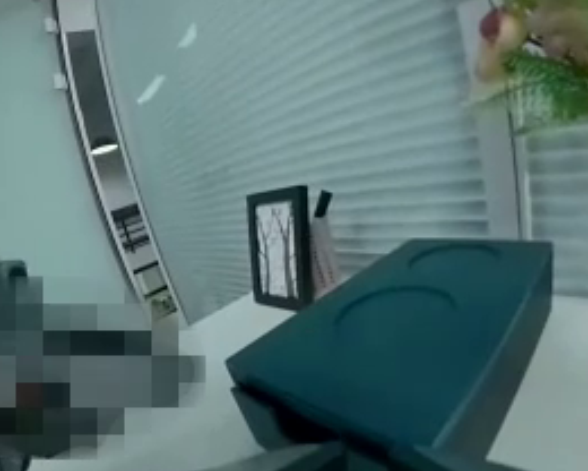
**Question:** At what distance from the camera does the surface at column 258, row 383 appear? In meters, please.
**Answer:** 0.186 m

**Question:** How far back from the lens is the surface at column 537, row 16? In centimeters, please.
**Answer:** 15.6 cm

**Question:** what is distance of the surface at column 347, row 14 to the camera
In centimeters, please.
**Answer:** 40.1 cm

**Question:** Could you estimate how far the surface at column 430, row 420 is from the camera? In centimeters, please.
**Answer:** 11.8 cm

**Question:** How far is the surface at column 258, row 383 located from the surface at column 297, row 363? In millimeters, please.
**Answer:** 25 mm

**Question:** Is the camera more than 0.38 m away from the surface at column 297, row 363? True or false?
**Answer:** false

